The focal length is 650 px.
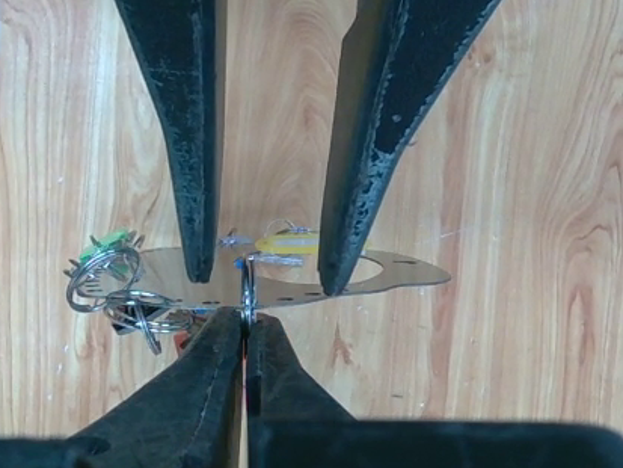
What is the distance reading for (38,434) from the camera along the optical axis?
0.344 m

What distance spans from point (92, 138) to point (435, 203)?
0.660ft

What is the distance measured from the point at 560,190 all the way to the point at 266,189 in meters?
0.187

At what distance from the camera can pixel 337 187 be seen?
0.126 metres

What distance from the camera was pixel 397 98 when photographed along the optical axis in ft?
0.343

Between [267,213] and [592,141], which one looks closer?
[267,213]

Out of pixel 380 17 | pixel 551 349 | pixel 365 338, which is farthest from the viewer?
pixel 551 349

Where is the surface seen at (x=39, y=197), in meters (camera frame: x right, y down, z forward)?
(-0.146, -0.020, 0.339)

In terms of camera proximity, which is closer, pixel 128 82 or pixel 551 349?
pixel 128 82

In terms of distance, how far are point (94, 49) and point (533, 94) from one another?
10.26 inches

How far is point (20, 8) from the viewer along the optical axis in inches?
13.09

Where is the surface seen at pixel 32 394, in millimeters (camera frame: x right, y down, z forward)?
(-152, 88, 342)

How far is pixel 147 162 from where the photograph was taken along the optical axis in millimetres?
352

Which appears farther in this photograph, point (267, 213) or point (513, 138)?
point (513, 138)

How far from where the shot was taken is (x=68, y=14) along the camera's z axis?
33.9cm

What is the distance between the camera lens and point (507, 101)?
0.402 metres

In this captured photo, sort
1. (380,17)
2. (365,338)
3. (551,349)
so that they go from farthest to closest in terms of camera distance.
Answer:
(551,349), (365,338), (380,17)

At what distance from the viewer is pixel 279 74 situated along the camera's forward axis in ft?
1.206

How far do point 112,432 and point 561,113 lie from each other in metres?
0.391

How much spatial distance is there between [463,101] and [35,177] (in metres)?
0.250

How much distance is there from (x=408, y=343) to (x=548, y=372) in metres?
0.098

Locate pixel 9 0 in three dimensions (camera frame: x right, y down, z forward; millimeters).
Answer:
(-158, -122, 331)

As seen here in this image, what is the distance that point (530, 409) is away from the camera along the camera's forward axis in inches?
16.38
